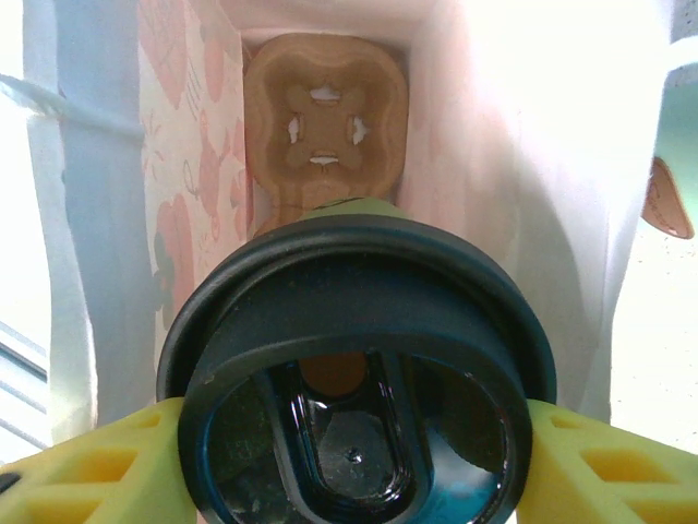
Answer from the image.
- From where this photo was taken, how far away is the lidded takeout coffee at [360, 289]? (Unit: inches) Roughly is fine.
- 3 inches
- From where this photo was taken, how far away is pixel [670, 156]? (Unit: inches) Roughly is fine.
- 10 inches
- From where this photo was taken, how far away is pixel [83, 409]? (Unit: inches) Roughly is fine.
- 4 inches
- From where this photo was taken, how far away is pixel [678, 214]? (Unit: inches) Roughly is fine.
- 10 inches
